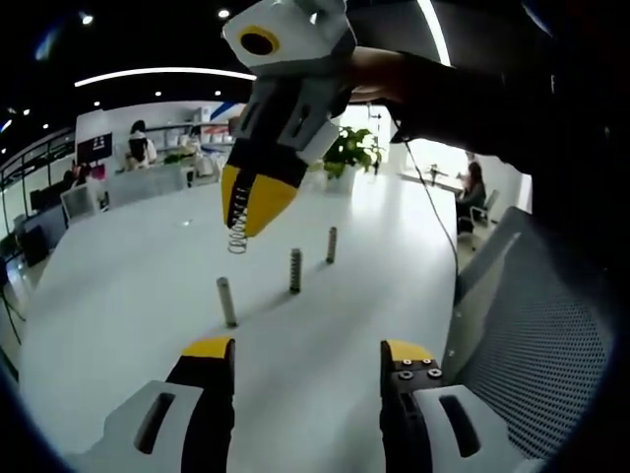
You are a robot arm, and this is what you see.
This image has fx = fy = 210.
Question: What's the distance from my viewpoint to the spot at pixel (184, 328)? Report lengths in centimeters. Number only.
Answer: 18.5

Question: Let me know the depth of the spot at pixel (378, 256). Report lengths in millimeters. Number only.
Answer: 374

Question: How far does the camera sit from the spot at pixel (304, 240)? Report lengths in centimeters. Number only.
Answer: 41.8

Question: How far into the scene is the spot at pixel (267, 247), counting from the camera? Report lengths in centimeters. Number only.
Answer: 37.9

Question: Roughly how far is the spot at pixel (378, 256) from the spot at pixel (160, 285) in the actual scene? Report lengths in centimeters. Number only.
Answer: 37.1

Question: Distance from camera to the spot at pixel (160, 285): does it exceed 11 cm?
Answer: Yes

